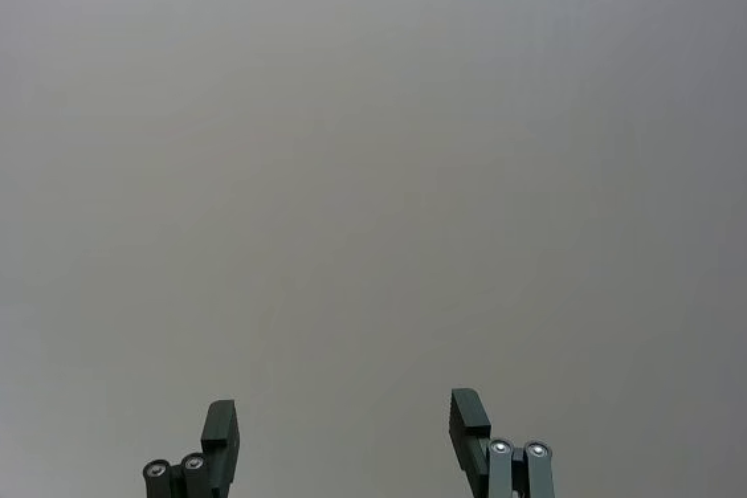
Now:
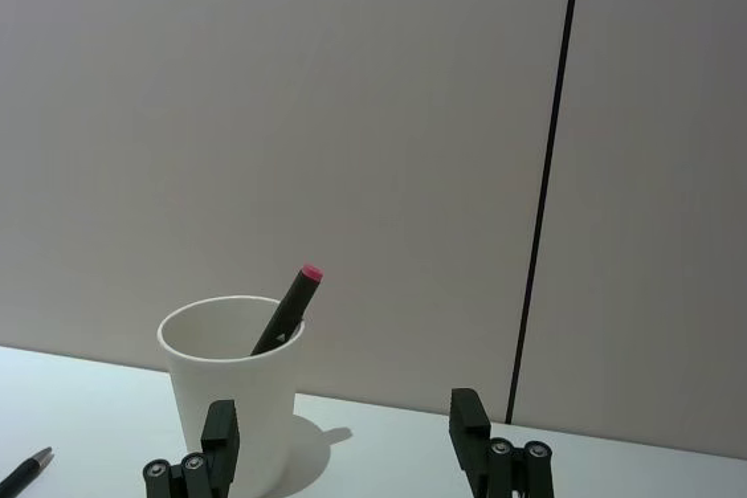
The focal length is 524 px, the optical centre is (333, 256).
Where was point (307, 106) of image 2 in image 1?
[515, 337]
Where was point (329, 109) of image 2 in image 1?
[544, 348]
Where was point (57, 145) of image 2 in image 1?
[192, 295]
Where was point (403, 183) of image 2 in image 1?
[632, 477]
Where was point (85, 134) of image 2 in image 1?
[227, 292]
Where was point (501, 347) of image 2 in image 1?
out of view
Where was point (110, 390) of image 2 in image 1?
out of view
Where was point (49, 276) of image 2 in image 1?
[123, 438]
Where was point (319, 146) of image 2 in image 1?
[518, 391]
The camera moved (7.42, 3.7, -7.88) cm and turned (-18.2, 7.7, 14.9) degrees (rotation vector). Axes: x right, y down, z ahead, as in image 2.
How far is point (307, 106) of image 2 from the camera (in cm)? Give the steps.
Match in image 1: (515, 337)
Lens distortion: small
Corrected for the turn = (515, 337) rotated by (18.2, -7.7, -14.9) degrees = (434, 131)
Parallax in x = 434 - 307 = 127 px
Pixels from centre = 434 - 333 = 101 px
Depth = (focal length * move right - pixels from centre * move ahead) / parallax = (524 * 7.42 - 101 * (-7.88)) / 127 = (3888.08 - (-795.88)) / 127 = 4683.96 / 127 = 36.9 cm
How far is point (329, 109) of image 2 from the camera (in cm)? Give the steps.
Match in image 1: (544, 348)
Lens distortion: small
Corrected for the turn = (544, 348) rotated by (18.2, -7.7, -14.9) degrees = (462, 135)
Parallax in x = 462 - 329 = 133 px
Pixels from centre = 462 - 333 = 129 px
Depth = (focal length * move right - pixels from centre * move ahead) / parallax = (524 * 7.42 - 129 * (-7.88)) / 133 = (3888.08 - (-1016.52)) / 133 = 4904.6 / 133 = 36.9 cm
